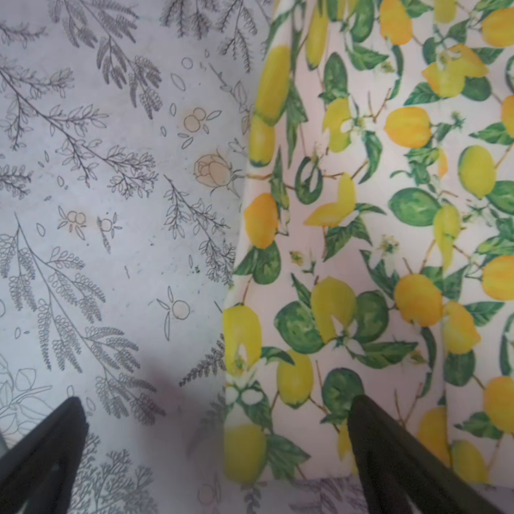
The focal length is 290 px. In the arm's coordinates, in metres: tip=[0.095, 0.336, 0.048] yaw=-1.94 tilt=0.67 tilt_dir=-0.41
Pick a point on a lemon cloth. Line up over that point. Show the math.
Lemon cloth: at (435, 264)
Where the gripper would land: (211, 387)
Offset right in the image ≈ 0.110 m
Offset up in the image ≈ 0.052 m
Image right, in the arm's axes = (cos(yaw), sin(yaw)) = (cos(-1.94), sin(-1.94)) = (-0.361, -0.933)
Image up, in the arm's axes = (-sin(yaw), cos(yaw)) = (0.933, -0.361)
Move = offset right × image right + offset up × image up = 0.110 × (-0.361, -0.933) + 0.052 × (0.933, -0.361) = (0.009, -0.121) m
Goal = tip + move = (0.095, 0.336) + (0.009, -0.121) = (0.104, 0.215) m
Length of the move = √(0.009² + (-0.121)²) = 0.121 m
Lined up already (within 0.02 m)? 0.121 ≥ 0.02, so no
